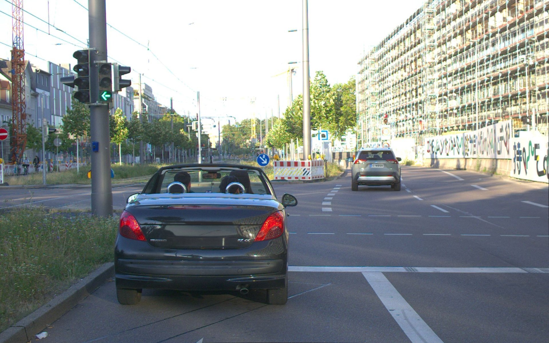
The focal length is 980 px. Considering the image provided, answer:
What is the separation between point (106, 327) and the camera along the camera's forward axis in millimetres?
8467

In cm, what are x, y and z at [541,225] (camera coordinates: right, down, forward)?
(554, 118, 2022)

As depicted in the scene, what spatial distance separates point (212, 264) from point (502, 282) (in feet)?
13.5

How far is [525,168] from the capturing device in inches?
1919

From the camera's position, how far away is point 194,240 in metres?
9.07

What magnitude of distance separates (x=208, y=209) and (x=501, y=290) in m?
3.71

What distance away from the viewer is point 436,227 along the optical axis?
63.3ft

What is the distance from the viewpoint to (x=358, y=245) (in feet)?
51.4

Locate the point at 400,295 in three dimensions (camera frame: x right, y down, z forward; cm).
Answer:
(136, 134, 1040)

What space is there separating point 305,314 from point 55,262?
326 cm

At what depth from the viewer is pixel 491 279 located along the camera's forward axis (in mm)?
11643

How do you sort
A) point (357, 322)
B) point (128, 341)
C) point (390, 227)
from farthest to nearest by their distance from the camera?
1. point (390, 227)
2. point (357, 322)
3. point (128, 341)

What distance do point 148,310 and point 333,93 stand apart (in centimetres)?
4427

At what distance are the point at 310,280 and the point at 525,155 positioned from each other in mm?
40032

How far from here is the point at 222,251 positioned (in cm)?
920

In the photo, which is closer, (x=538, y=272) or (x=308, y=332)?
(x=308, y=332)

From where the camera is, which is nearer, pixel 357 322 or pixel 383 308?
pixel 357 322

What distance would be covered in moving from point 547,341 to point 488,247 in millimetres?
7628

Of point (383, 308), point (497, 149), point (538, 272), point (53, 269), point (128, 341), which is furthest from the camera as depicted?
point (497, 149)

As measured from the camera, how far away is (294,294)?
31.0 feet

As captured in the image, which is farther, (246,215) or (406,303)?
(406,303)

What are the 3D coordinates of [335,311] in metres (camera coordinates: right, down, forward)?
(0.60, 1.36, 9.33)

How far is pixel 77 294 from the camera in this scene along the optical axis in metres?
9.57
